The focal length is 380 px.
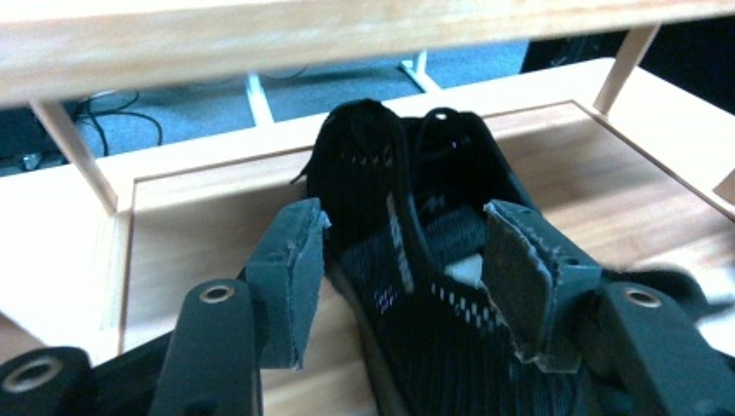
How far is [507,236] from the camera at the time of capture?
89mm

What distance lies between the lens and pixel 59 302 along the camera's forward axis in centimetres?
22.3

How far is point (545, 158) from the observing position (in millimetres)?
336

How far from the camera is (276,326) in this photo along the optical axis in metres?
0.074

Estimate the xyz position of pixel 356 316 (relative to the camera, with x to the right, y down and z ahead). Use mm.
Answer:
(-6, 61, 211)

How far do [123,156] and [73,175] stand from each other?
39 mm

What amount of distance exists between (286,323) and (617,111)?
0.441 m

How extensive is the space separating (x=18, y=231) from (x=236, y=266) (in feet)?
0.523

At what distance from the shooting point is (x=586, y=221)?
0.285 metres

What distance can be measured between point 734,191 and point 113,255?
45.3cm

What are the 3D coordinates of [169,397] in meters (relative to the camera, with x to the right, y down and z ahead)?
(-0.024, 0.023, 0.046)

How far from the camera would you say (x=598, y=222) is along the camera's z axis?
0.285m

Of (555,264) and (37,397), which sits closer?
(37,397)

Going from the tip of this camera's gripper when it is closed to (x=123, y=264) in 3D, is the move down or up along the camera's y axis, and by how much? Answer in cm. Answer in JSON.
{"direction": "down", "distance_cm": 2.8}

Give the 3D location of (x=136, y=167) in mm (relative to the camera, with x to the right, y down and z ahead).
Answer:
(-185, -33, 299)

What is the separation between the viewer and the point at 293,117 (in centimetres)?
147.1

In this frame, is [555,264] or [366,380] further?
[366,380]

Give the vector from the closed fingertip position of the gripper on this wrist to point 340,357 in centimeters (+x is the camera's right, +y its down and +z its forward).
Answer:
(-2.4, 7.4, 9.0)

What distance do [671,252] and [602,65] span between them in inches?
12.04

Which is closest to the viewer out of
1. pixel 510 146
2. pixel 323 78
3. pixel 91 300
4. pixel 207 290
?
pixel 207 290

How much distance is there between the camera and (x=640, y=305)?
61 mm

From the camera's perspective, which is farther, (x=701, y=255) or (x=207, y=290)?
(x=701, y=255)

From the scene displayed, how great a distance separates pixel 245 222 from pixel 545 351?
230mm

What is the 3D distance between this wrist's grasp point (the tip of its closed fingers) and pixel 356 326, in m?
0.120

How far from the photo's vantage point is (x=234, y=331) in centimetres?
5.7

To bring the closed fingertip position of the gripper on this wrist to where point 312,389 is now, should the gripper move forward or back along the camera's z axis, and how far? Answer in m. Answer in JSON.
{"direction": "forward", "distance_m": 0.075}

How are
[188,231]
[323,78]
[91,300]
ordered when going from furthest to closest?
[323,78] > [188,231] > [91,300]
